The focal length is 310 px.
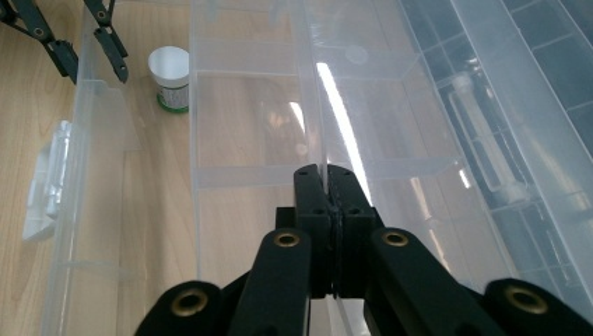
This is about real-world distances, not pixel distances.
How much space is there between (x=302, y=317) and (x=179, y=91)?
28.8 centimetres

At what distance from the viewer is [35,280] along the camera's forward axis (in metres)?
0.233

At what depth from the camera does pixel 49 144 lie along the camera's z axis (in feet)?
0.731

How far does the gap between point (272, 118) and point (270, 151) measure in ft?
0.142

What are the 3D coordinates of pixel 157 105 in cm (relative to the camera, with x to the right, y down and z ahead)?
(-14.8, -6.6, 32.3)

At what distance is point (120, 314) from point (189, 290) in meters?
0.235

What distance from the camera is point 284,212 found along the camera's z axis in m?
0.094

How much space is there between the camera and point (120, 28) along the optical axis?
0.353 meters

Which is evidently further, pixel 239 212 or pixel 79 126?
pixel 239 212

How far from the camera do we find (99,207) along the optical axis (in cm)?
26.6

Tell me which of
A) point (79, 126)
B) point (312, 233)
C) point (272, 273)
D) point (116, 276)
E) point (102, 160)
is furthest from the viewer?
point (102, 160)

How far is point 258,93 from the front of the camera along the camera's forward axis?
0.359m

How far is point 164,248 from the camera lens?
26.6 cm

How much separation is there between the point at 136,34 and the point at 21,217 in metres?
0.228

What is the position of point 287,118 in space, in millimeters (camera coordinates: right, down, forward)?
(-10, -58, 354)

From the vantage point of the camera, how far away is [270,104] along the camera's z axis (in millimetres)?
357

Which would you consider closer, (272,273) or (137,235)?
(272,273)
